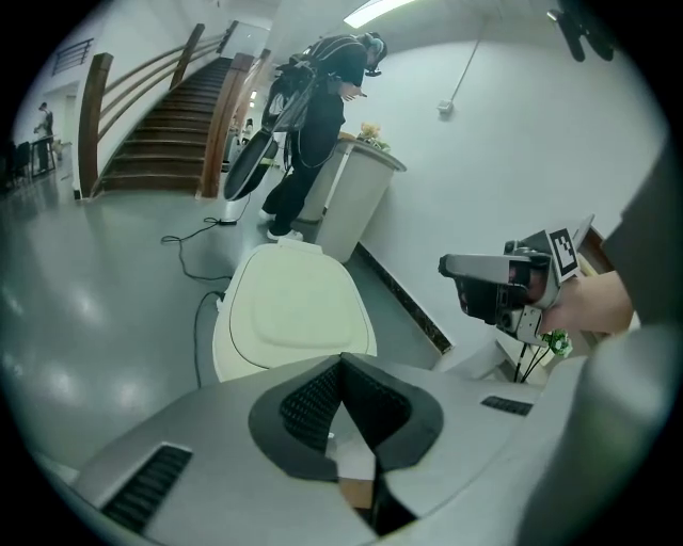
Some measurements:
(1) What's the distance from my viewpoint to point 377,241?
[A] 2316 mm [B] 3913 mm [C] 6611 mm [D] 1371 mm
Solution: [D]
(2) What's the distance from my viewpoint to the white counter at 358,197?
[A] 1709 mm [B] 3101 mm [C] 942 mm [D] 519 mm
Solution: [C]
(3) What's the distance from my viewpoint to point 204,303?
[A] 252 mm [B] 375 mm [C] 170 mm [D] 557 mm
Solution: [D]
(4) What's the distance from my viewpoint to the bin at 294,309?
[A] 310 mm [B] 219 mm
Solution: [B]
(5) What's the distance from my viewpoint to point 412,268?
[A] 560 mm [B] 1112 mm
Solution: [B]
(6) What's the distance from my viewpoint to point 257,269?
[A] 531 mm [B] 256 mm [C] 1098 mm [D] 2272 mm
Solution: [B]
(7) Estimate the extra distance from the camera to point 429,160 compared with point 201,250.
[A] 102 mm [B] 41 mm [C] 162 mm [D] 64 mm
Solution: [C]
